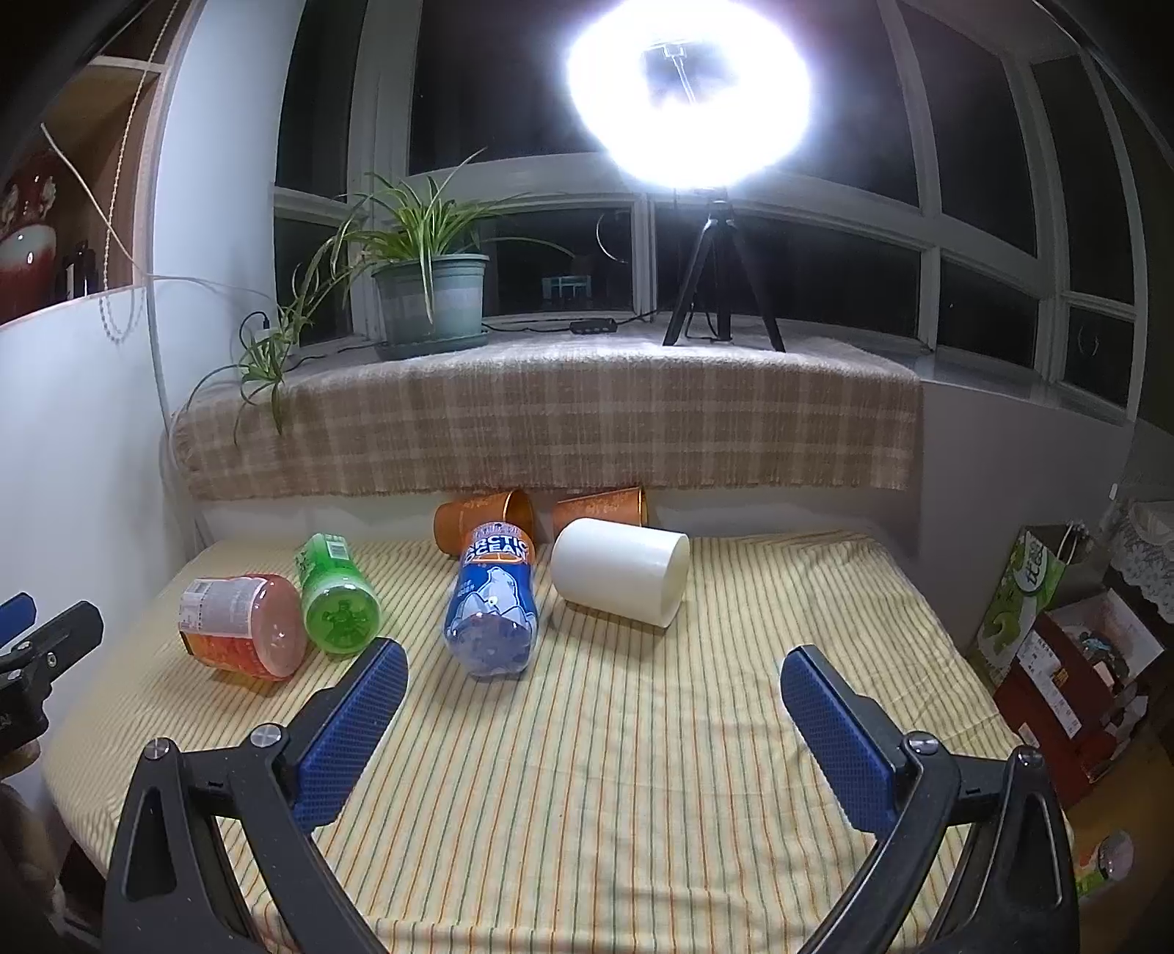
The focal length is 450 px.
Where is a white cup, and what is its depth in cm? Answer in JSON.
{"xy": [621, 571], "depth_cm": 33.3}
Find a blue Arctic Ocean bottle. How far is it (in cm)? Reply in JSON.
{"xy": [494, 606], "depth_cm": 28.8}
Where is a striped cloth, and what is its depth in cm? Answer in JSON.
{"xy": [624, 771], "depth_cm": 23.7}
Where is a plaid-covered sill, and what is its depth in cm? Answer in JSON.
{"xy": [551, 419], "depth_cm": 42.1}
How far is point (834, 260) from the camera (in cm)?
98.9
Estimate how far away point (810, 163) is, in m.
0.868
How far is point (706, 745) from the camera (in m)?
0.250
